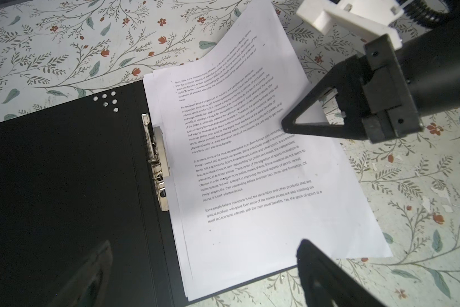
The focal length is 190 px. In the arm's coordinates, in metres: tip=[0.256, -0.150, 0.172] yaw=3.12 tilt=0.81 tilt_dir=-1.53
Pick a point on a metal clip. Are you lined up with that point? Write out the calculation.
Metal clip: at (157, 161)
Where the gripper would land if lowered straight down: (210, 229)
Error right in the image ≈ -0.072 m
Error up in the image ≈ 0.083 m
Image right, in the arm's axes = (cos(yaw), sin(yaw)) = (cos(3.12), sin(3.12)) = (-1.000, 0.022)
Image up, in the arm's axes = (-sin(yaw), cos(yaw)) = (-0.022, -1.000)
Move = error right · image right + error up · image up = -0.072 · (-1.000, 0.022) + 0.083 · (-0.022, -1.000) = (0.070, -0.085) m
Target = tip + move = (0.256, -0.150) + (0.070, -0.085) = (0.326, -0.235) m
Length of the move = √(0.070² + (-0.085)²) = 0.110 m
Lined up (within 0.02 m)? 0.110 ≥ 0.02, so no
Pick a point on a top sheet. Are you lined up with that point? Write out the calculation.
Top sheet: at (254, 71)
Where the gripper would land if lowered straight down: (210, 229)
Error right in the image ≈ 0.068 m
Error up in the image ≈ 0.196 m
Image right, in the arm's axes = (cos(yaw), sin(yaw)) = (cos(3.12), sin(3.12)) = (-1.000, 0.022)
Image up, in the arm's axes = (-sin(yaw), cos(yaw)) = (-0.022, -1.000)
Move = error right · image right + error up · image up = 0.068 · (-1.000, 0.022) + 0.196 · (-0.022, -1.000) = (-0.072, -0.195) m
Target = tip + move = (0.256, -0.150) + (-0.072, -0.195) = (0.184, -0.345) m
Length of the move = √((-0.072)² + (-0.195)²) = 0.208 m
Lined up (within 0.02 m)? 0.208 ≥ 0.02, so no
